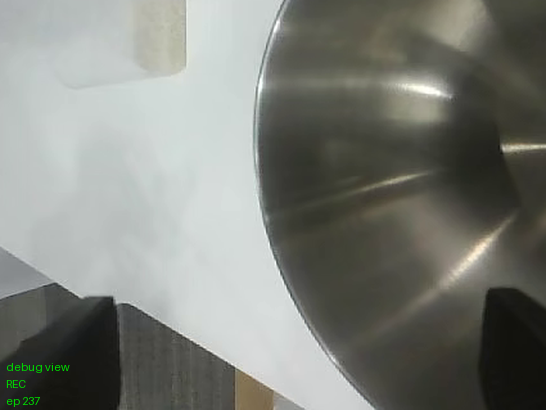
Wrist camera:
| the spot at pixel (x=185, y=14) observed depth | 31 cm |
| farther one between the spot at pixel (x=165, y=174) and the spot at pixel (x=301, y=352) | the spot at pixel (x=165, y=174) |
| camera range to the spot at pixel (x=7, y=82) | 46 cm |
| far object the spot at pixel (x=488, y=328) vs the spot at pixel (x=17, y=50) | the spot at pixel (x=17, y=50) |
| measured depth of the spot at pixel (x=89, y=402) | 11 cm |
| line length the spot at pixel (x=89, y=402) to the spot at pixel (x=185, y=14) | 24 cm |
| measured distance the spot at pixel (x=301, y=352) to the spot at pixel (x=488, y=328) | 20 cm |
